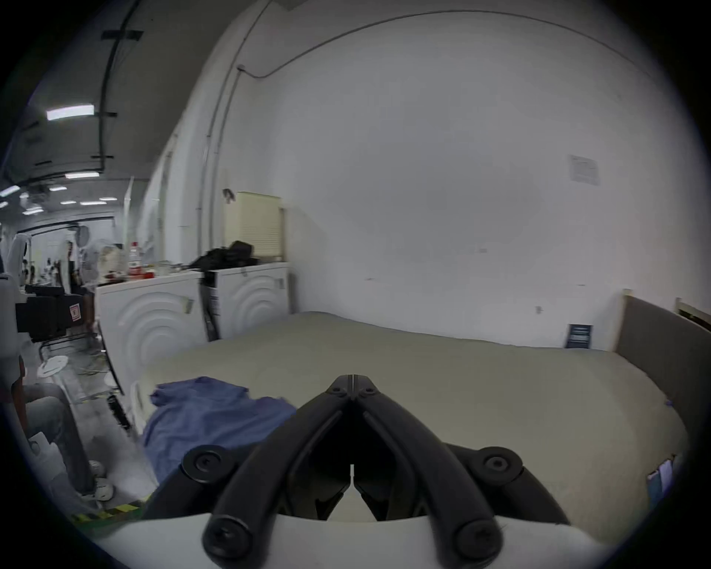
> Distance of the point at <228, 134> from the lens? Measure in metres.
1.51 m
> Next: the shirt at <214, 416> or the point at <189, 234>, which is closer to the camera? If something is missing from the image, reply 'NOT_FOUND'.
the shirt at <214, 416>
